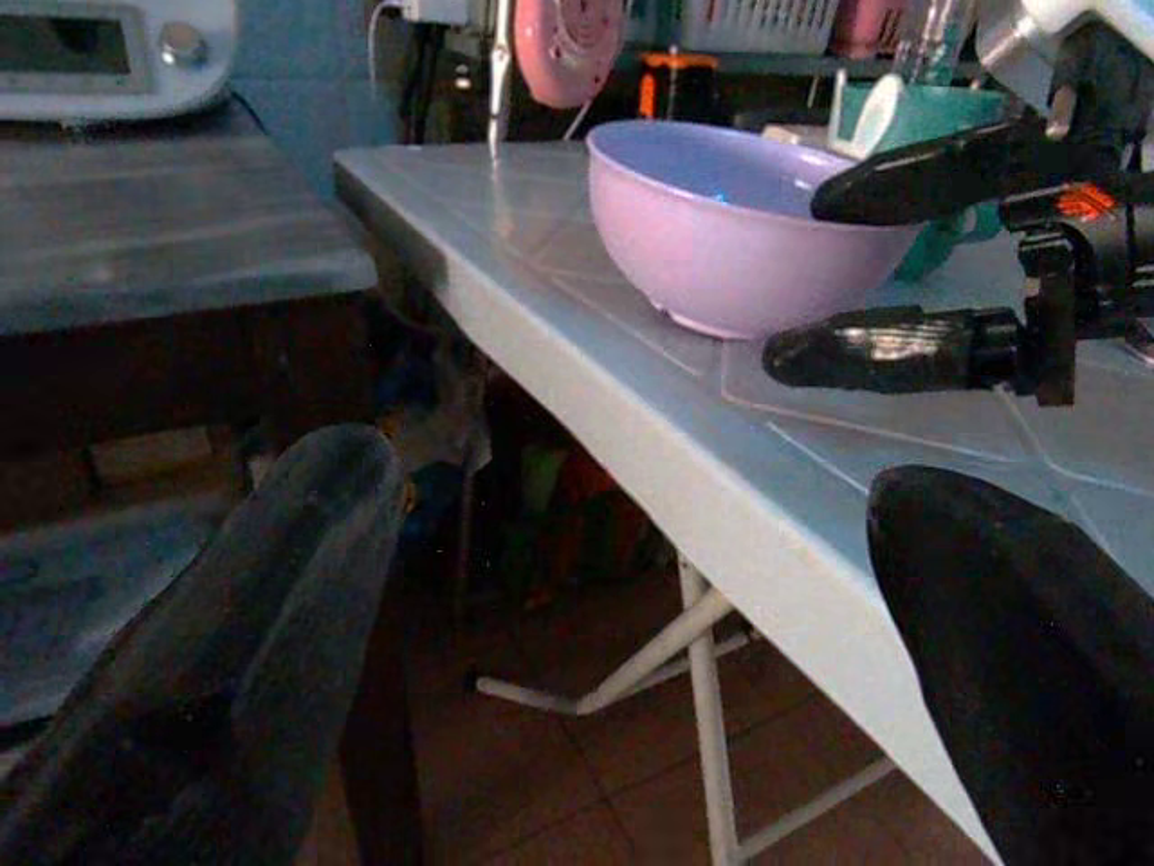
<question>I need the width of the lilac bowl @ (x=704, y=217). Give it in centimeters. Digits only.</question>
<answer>11.7</answer>
